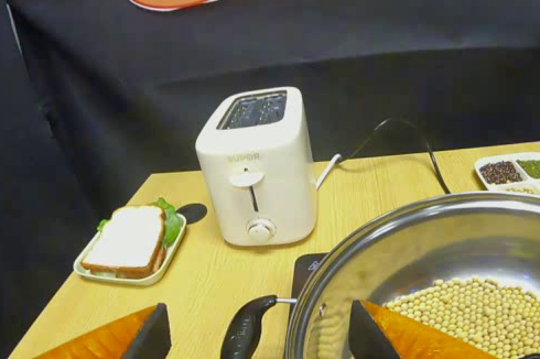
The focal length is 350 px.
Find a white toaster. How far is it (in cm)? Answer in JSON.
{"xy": [256, 164], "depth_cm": 36.8}
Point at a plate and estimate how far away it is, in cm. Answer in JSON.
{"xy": [136, 282], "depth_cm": 37.5}
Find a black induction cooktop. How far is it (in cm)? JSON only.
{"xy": [302, 265], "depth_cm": 33.0}
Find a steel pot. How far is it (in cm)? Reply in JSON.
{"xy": [533, 238], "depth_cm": 23.5}
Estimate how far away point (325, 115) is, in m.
0.646
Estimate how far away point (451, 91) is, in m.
0.595
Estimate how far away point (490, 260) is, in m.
0.253
